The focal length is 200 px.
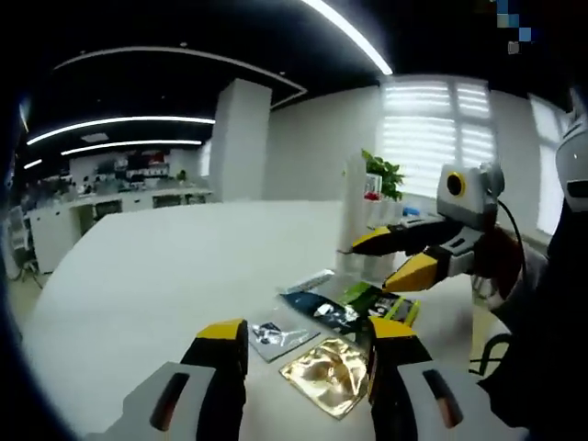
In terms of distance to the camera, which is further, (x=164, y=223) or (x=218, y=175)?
(x=218, y=175)

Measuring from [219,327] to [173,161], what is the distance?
5886 millimetres

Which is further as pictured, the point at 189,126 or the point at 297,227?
the point at 189,126

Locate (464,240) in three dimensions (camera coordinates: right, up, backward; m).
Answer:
(0.160, -0.008, -0.144)

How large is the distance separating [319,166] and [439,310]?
3082 mm

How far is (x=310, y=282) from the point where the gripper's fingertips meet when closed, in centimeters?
14.4

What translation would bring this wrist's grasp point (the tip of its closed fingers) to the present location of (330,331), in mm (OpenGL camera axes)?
(30, -49, -54)

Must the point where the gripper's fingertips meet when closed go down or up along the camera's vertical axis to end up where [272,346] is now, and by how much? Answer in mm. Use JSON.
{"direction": "down", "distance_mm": 52}

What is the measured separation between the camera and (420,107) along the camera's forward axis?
5.949ft

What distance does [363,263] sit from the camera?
0.955ft

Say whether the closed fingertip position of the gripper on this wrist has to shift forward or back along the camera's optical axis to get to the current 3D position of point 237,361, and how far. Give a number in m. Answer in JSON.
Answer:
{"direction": "back", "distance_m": 0.055}

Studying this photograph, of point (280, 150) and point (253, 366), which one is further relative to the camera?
point (280, 150)

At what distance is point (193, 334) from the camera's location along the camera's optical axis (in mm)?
145

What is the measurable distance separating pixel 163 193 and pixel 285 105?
9.622 ft

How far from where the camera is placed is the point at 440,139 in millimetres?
1751

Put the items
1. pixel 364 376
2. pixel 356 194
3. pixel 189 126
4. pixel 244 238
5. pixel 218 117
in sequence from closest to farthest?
pixel 364 376 → pixel 356 194 → pixel 244 238 → pixel 218 117 → pixel 189 126

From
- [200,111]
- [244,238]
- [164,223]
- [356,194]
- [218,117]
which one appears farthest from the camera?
[200,111]

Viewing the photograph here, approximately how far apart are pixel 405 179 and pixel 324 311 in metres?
2.469

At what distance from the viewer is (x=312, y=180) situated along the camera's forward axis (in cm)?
318.0

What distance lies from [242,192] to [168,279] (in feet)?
8.942

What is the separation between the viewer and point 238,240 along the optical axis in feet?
1.431

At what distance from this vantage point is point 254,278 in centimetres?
27.1

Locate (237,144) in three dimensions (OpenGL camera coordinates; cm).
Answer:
(-95.8, 128.1, -252.5)

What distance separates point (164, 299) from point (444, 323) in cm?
34.6

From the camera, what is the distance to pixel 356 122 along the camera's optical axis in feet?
8.127

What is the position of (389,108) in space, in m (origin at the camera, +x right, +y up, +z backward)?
(1.188, 1.711, -2.108)

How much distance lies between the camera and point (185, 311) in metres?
0.174
